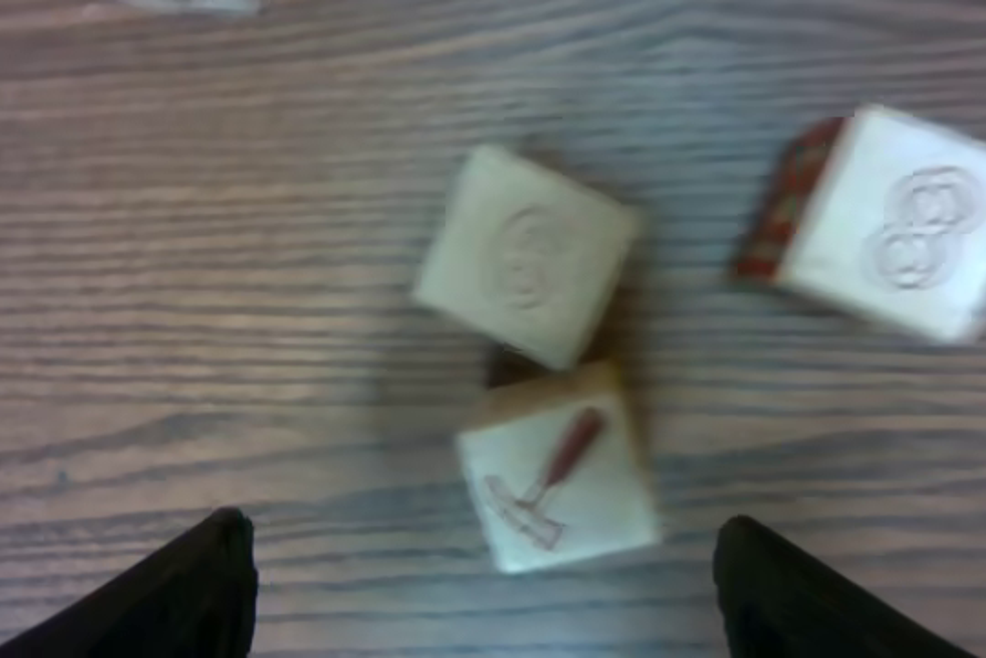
Which way should I jog the tool to line it up with the white cube near (928, 207), left or right?

right

what sideways move puts the gripper in line with the hammer-print cube near (554, 468) (centimeters)? Leave out the unit. Count right as positive.

+1.0

